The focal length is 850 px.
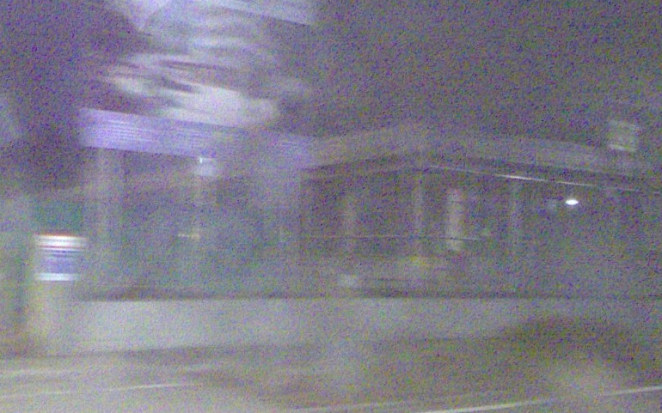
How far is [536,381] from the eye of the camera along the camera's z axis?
12.8 metres

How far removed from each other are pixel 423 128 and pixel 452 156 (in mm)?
1290

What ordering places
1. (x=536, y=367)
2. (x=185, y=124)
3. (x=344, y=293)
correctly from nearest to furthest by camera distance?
(x=536, y=367), (x=185, y=124), (x=344, y=293)

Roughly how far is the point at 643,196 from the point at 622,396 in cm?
2857

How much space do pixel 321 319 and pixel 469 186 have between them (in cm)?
1804

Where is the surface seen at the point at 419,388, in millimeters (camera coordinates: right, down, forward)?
(1150, 2342, 11613)

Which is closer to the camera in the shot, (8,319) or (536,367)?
(536,367)

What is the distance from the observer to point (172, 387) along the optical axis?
1034 centimetres

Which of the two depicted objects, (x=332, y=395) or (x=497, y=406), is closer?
(x=497, y=406)

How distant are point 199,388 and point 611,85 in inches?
392

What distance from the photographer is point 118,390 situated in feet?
32.1

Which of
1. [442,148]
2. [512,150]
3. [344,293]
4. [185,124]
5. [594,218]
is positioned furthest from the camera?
[594,218]

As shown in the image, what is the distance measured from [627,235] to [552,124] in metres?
5.93

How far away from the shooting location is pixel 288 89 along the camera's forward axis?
56.2 ft

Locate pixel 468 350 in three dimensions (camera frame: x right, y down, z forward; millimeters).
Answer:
(2033, 2121, 13446)

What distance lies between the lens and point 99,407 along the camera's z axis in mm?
8874

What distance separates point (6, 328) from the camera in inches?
563

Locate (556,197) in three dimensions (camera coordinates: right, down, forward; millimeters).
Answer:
(8975, -317, 37332)

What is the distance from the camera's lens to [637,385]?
12.2 metres

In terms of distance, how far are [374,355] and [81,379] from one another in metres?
4.85

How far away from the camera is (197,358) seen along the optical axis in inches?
495

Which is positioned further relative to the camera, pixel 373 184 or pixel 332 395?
pixel 373 184

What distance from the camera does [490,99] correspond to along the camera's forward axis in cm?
3207
